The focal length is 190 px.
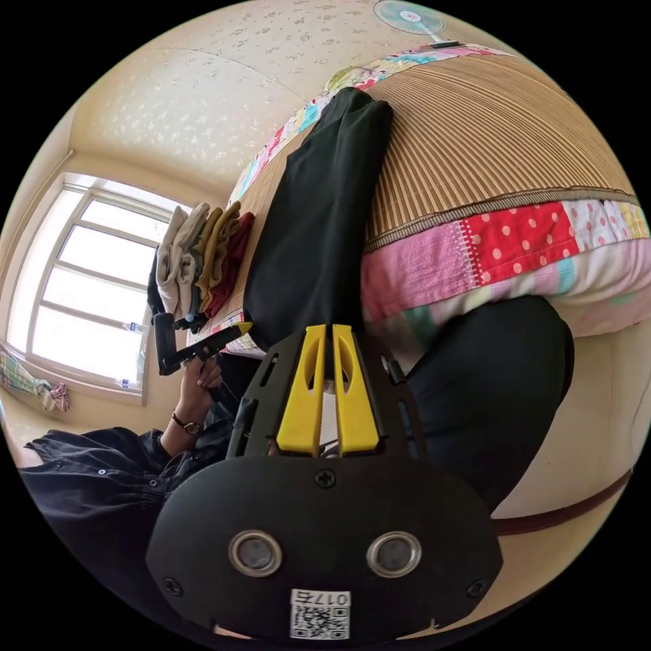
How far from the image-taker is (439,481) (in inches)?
1.55

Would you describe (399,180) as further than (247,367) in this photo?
No

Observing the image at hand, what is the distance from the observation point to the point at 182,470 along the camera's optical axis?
0.214m

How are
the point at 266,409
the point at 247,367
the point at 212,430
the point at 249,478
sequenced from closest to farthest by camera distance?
the point at 249,478 < the point at 266,409 < the point at 212,430 < the point at 247,367

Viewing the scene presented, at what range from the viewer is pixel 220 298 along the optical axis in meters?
0.502

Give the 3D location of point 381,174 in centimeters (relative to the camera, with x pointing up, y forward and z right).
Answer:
(19.9, 18.7, 7.4)

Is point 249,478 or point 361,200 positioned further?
point 361,200

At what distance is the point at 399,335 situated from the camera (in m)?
0.192

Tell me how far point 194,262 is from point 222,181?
5.732ft

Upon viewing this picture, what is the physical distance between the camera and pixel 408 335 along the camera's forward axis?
186mm

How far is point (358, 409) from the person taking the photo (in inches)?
2.72

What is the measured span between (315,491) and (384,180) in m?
0.279

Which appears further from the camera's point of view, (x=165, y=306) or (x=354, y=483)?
(x=165, y=306)

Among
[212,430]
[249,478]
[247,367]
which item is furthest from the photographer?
[247,367]

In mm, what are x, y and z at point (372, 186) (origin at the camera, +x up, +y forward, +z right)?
(168, 181, 58)

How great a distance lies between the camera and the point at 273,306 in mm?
279

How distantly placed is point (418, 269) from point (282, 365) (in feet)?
0.465

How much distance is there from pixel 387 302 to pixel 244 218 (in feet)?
1.839

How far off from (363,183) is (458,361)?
0.684 feet

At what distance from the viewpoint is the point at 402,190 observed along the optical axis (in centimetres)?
16.2

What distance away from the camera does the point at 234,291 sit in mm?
456

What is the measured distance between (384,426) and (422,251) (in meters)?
0.149

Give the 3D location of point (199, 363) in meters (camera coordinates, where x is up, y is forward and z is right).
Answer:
(-0.058, 0.298, -0.223)
